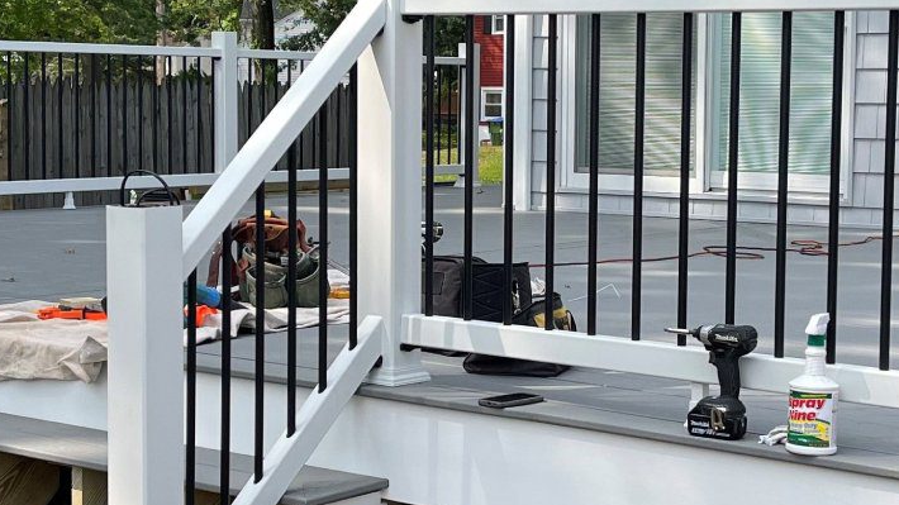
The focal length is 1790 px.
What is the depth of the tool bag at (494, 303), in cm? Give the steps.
Opposite edges: (427, 314), (572, 315)
Actual size across the line of sight ≈ 31.2 cm
Size in pixels = sqrt((572 - 427)^2 + (315 - 314)^2) = 145 px
Distance from the camera = focal length * actual size / size in pixels = 1790 * 31.2 / 145 = 385.2 cm
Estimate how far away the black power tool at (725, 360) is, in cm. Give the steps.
Opposite edges: (713, 324), (713, 439)
Actual size across the line of sight ≈ 20.3 cm
Size in pixels = 439 - 324 = 115 px
Distance from the camera = focal length * actual size / size in pixels = 1790 * 20.3 / 115 = 316.0 cm
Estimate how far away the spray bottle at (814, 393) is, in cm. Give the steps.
Opposite edges: (814, 314), (812, 457)
Actual size across the line of sight ≈ 24.2 cm
Size in pixels = sqrt((814 - 812)^2 + (457 - 314)^2) = 143 px
Distance from the camera = focal length * actual size / size in pixels = 1790 * 24.2 / 143 = 302.9 cm
